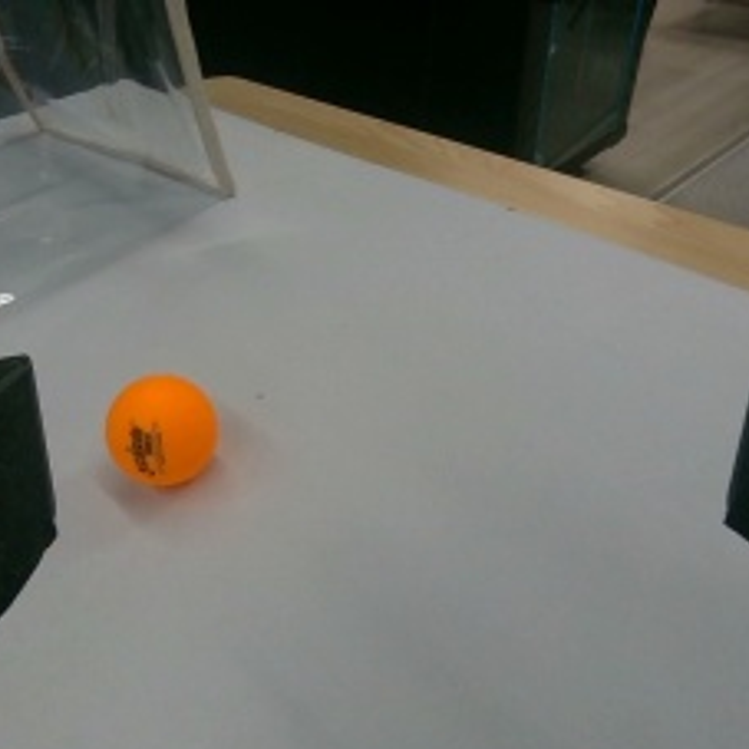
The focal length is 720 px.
**If the camera swivels sideways, in which direction, right or left, does the ball get centred before it is lost?**
Left.

**To get the ball more centred, should the arm rotate the camera a bit left?**
Yes.

